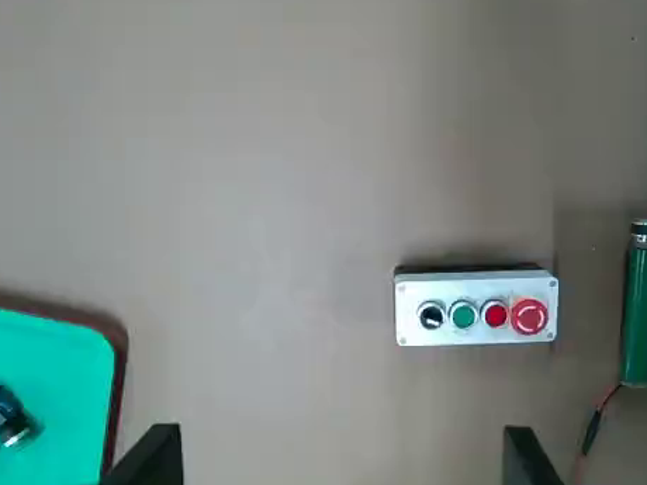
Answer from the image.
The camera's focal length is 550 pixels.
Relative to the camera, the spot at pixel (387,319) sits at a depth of 0.639 meters.
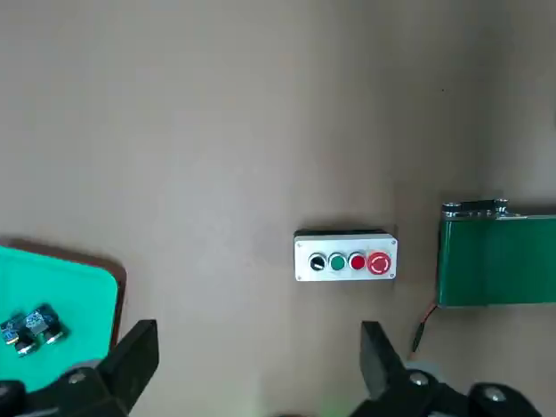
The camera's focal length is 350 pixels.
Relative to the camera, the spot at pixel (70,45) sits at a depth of 0.583 meters.
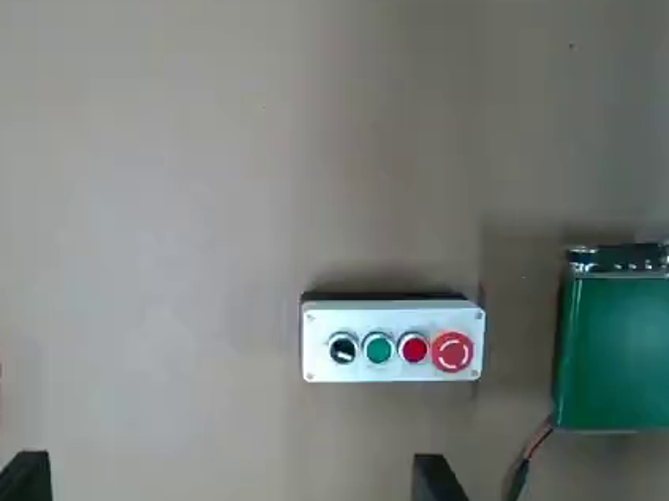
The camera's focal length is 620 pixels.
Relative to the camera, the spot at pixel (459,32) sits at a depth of 0.606 meters.
